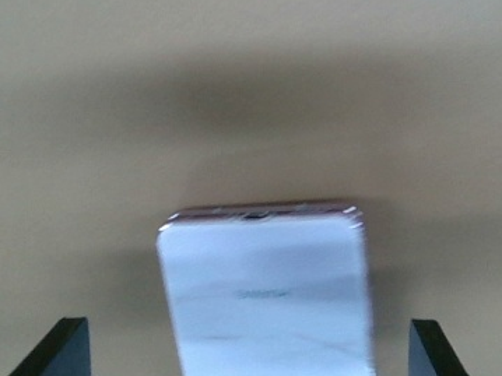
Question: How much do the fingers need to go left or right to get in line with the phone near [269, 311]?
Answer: Right by 5mm.

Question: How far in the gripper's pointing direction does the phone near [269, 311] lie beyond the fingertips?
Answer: 19mm.

